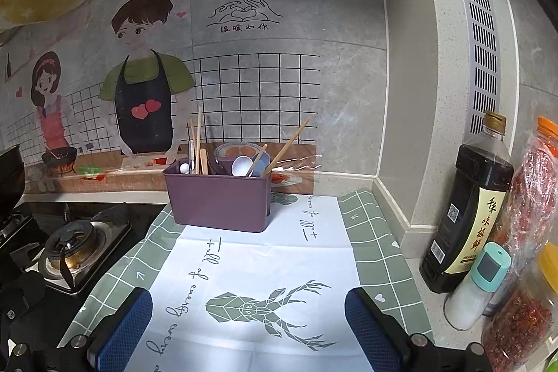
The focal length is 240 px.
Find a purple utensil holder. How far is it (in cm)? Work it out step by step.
Pixel: (226, 202)
Opposite edges: (167, 189), (270, 201)
Size in pixels = sqrt((270 - 167)^2 + (201 - 189)^2) = 104 px
Physical size: about 18.5 cm
Depth = focal length * physical size / size in pixels = 240 * 18.5 / 104 = 42.7 cm
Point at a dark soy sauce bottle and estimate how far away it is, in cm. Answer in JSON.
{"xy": [446, 259], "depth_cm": 24.6}
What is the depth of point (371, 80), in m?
0.379
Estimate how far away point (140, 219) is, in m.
0.471
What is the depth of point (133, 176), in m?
0.577
